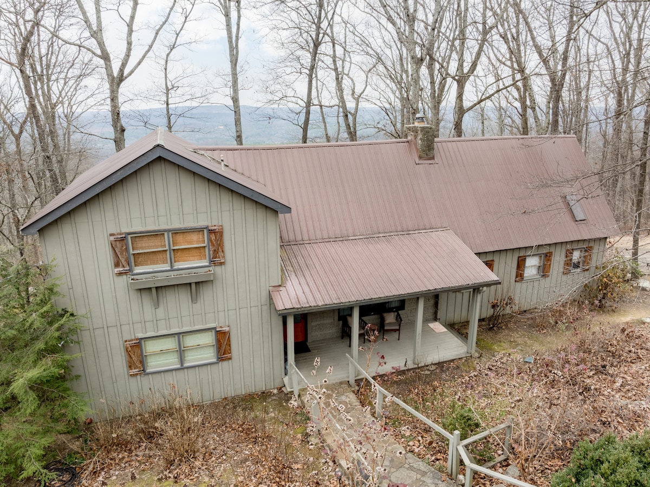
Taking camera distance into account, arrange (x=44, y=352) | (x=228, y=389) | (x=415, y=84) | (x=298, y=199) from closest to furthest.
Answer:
(x=44, y=352), (x=228, y=389), (x=298, y=199), (x=415, y=84)

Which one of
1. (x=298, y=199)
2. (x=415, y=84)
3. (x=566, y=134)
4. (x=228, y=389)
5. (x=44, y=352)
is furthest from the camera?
(x=415, y=84)

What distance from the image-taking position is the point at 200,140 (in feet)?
110

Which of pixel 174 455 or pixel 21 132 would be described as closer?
pixel 174 455

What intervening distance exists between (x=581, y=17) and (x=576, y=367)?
8.15 m

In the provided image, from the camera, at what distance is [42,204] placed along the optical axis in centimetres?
1959

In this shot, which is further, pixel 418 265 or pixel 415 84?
pixel 415 84

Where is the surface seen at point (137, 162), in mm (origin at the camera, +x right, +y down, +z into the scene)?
(-3740, -1613, 8094)

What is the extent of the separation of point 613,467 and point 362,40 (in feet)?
78.0

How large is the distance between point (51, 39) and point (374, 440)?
25876 mm

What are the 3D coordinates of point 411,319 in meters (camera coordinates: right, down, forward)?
(2.89, 2.54, 13.46)

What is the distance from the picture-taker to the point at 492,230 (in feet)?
45.2

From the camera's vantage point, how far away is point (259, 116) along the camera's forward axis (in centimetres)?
2669

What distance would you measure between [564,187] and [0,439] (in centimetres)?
1760

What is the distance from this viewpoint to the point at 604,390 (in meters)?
9.50

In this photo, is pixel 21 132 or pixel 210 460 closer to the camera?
pixel 210 460

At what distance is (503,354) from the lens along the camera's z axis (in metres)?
12.0

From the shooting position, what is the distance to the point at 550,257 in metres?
14.5

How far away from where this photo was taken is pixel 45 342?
7.57 meters

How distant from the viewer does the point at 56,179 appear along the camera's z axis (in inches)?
813

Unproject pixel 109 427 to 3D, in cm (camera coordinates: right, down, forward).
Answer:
(-458, 390, 861)

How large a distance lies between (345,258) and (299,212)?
2.15 m

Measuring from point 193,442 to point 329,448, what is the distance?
2.73 metres
